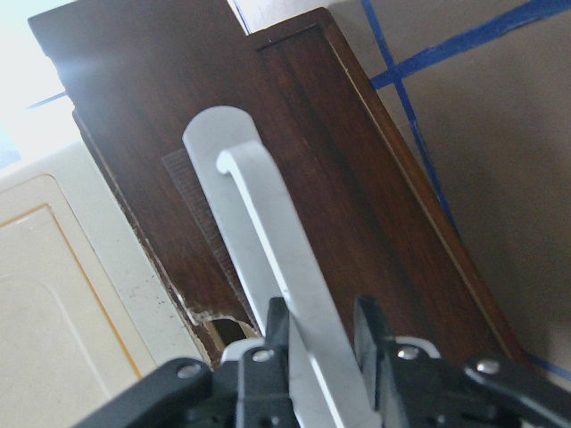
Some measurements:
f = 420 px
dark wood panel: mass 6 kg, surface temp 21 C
Find the distance between the surface at (282,413) and the camera.
Answer: 8.0 cm.
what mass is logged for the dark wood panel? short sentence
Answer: The dark wood panel's mass is logged as 6 kg.
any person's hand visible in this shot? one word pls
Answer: No
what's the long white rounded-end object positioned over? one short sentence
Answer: It's over a dark brown wood panel.
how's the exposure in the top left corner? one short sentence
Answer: The top left corner is very bright and looks washed out.
